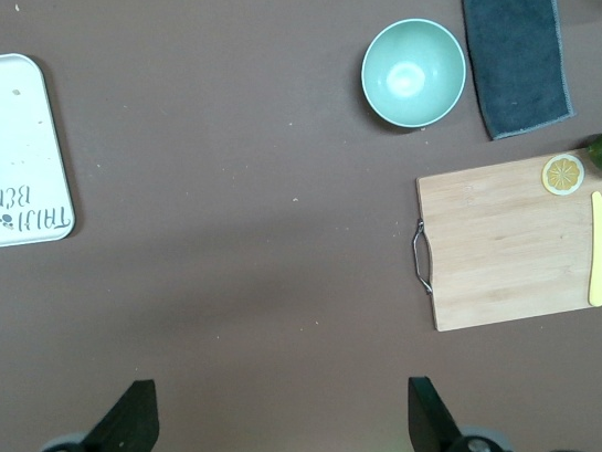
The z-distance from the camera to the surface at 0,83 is 61.4 cm.
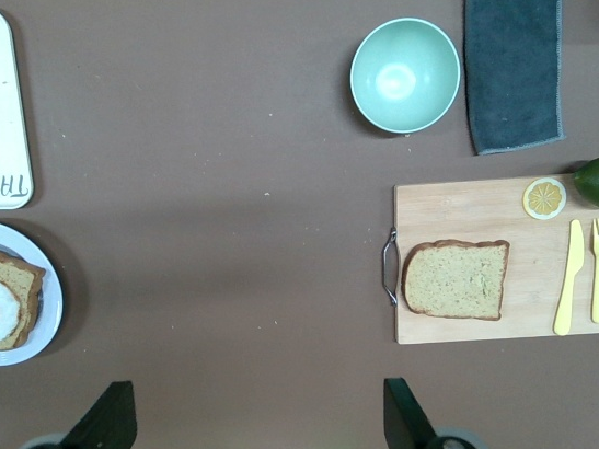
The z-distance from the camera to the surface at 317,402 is 66.1 cm.
